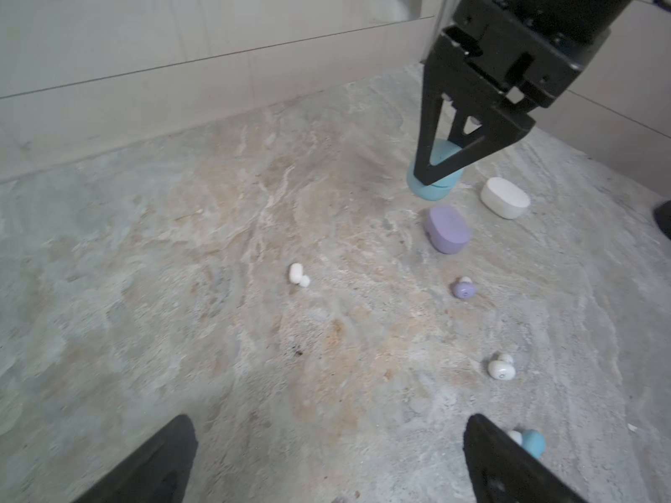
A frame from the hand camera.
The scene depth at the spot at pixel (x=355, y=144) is 0.464 m.
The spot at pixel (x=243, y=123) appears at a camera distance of 0.473 m.
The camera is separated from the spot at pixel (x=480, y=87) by 0.157 m.
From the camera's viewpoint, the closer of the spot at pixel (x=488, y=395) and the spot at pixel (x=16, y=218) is the spot at pixel (x=488, y=395).
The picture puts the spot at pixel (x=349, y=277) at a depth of 0.310 m.
